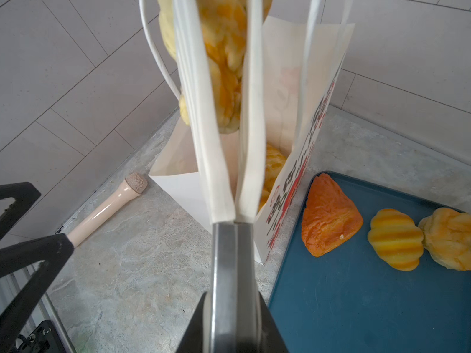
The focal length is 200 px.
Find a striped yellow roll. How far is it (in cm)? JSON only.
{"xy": [395, 235], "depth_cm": 30.2}
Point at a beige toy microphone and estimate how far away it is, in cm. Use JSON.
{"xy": [131, 186], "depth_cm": 45.9}
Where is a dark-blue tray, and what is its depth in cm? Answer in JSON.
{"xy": [346, 304], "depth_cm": 31.9}
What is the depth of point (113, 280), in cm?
41.8
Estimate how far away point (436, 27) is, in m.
0.291
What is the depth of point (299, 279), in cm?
34.6
